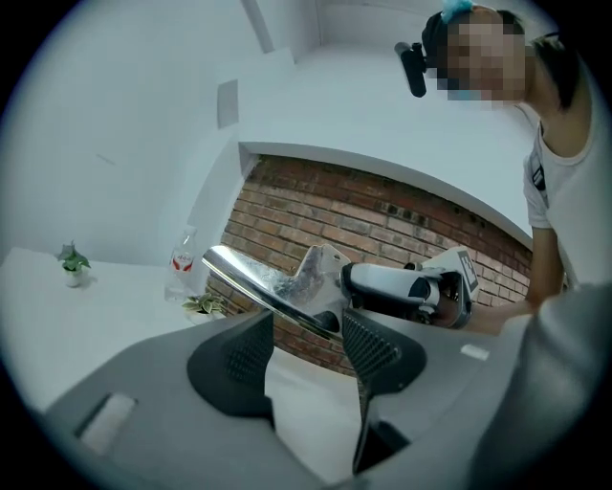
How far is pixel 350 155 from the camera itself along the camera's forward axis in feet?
1.56

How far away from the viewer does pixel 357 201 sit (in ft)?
1.88

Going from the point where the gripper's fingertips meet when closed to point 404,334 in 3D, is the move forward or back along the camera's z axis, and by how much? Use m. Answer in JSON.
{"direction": "back", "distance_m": 0.059}

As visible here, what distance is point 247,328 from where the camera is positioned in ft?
0.20

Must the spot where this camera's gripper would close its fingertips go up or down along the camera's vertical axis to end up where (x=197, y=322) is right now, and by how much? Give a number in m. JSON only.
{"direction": "down", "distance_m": 0.145}

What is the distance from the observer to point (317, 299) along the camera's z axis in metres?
0.11

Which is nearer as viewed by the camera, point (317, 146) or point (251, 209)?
point (317, 146)

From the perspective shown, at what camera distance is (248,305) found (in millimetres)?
577

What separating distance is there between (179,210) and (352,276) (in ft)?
2.35

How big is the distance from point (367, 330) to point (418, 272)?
0.305 ft

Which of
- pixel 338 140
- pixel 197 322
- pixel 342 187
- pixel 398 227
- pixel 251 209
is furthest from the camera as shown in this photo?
pixel 251 209

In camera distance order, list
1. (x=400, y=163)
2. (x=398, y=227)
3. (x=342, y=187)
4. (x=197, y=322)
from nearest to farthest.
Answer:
(x=197, y=322) → (x=400, y=163) → (x=398, y=227) → (x=342, y=187)

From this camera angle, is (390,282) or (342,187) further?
(342,187)

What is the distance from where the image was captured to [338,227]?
1.864ft

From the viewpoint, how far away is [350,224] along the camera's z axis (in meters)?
0.56

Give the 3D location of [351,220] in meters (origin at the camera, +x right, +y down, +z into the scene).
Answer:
(0.171, -0.087, 0.563)

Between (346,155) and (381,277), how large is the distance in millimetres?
516

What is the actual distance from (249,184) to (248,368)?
30.49 inches

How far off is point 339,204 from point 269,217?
0.31 m

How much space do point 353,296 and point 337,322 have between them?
30mm

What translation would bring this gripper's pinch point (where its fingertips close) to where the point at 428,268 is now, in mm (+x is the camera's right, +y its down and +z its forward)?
(150, -19, 47)

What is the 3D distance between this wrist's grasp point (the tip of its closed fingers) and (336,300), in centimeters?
1.6

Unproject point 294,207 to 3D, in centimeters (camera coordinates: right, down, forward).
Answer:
(-6.4, -15.3, 61.6)

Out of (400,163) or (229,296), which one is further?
(229,296)

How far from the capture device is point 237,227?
65.1cm

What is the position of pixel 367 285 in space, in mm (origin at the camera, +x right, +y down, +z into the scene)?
(50, 37, 114)

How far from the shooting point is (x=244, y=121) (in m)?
0.53
